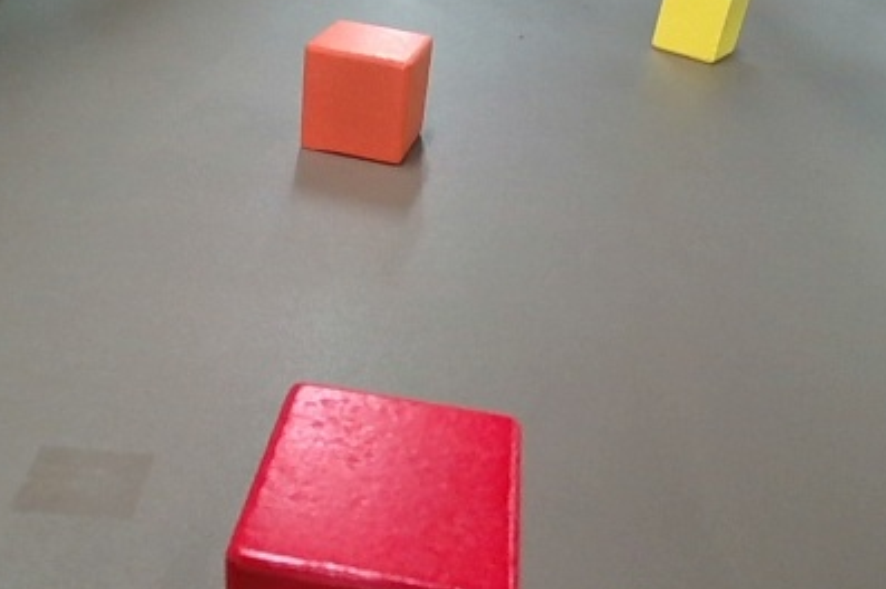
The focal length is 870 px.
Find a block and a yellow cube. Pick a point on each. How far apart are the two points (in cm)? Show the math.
Block: at (373, 552), depth ≈ 14.8 cm
Yellow cube: at (701, 12), depth ≈ 61.0 cm
Difference across the image ≈ 32.4 cm
Depth difference = 61.0 - 14.8 = 46.2 cm
Distance = sqrt(difference across the image^2 + depth difference^2) = sqrt(32.4^2 + 46.2^2) = 56.4 cm
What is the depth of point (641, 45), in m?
0.644
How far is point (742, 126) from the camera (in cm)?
51.5
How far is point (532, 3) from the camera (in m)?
0.714
